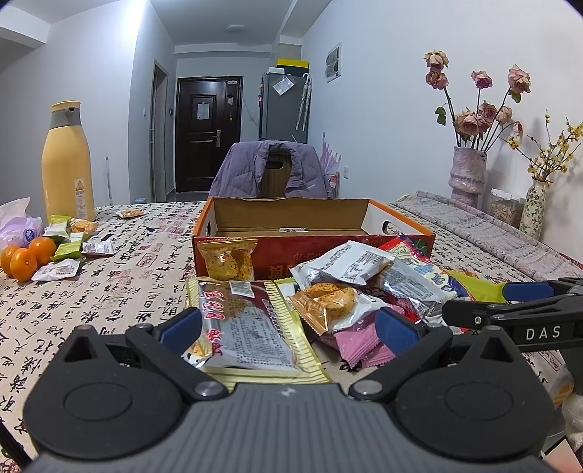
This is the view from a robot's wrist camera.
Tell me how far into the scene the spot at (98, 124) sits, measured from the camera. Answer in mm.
Its depth is about 2079 mm.

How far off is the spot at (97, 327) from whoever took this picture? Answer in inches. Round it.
Looks like 9 in.

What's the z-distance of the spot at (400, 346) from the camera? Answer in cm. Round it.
About 11 cm from the camera.

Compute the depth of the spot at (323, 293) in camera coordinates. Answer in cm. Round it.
Approximately 24 cm.

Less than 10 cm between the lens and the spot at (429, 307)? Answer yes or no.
no

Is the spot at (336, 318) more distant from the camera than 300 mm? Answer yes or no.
no

